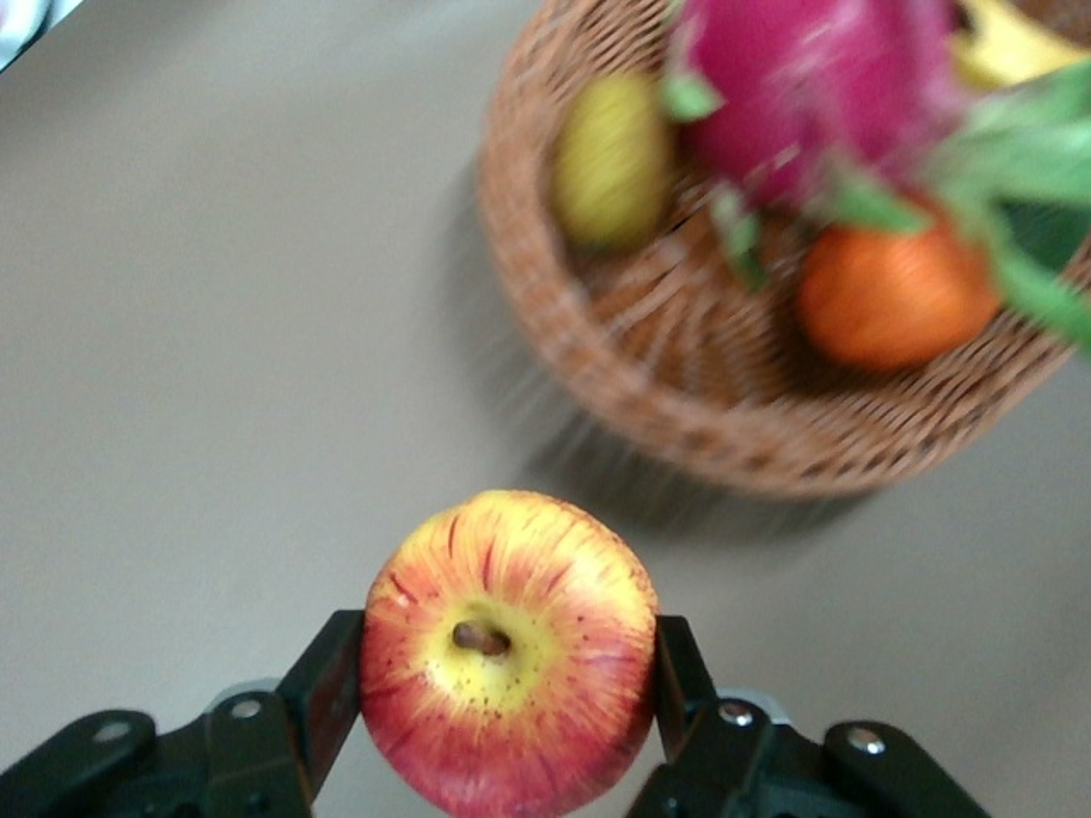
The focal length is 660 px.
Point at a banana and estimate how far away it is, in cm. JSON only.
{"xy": [1006, 50], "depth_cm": 29.2}
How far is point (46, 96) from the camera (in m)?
0.297
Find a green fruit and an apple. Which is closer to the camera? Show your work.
Green fruit: at (616, 140), depth ≈ 24.5 cm
Apple: at (508, 648), depth ≈ 13.8 cm
Comparison: 13.8 < 24.5
Answer: apple
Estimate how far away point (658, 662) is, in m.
0.143
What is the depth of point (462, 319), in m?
0.300
